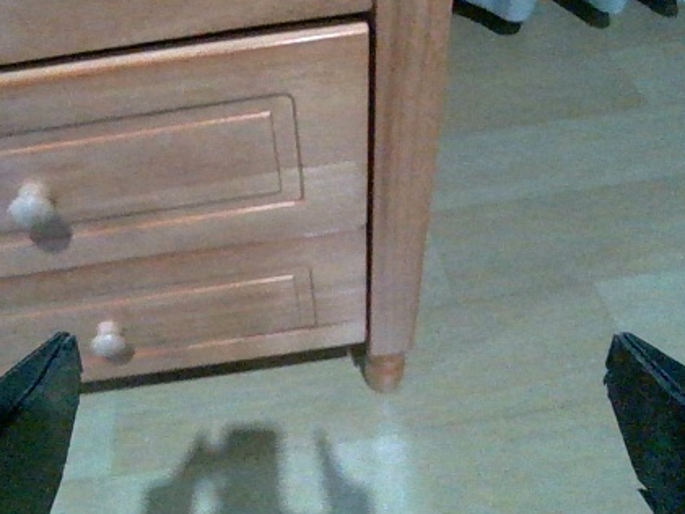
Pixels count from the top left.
**Question:** Can you tell me which is farther away, the spot at <170, 462> or the spot at <23, 335>?
a. the spot at <170, 462>
b. the spot at <23, 335>
**Answer:** a

**Question:** Can you tell me which is farther away, the spot at <70, 176> or the spot at <591, 75>?
a. the spot at <70, 176>
b. the spot at <591, 75>
**Answer:** b

**Question:** Can you tell me which is farther away, the spot at <103, 2> or the spot at <321, 379>?
a. the spot at <321, 379>
b. the spot at <103, 2>
**Answer:** a

**Question:** depth of the spot at <539, 329>
a. 144.8 cm
b. 66.4 cm
**Answer:** b

**Question:** Measure the straight-line distance from the spot at <23, 335> to the spot at <103, 2>.
a. 55.7 cm
b. 13.1 cm
c. 115.0 cm
d. 27.0 cm
**Answer:** d

**Question:** Calculate the distance from the spot at <539, 329> to the spot at <321, 379>.
a. 22.2 cm
b. 11.0 cm
c. 5.4 cm
d. 2.7 cm
**Answer:** a

**Question:** Distance, the spot at <591, 75> to the spot at <70, 176>?
a. 77.3 cm
b. 116.3 cm
**Answer:** a

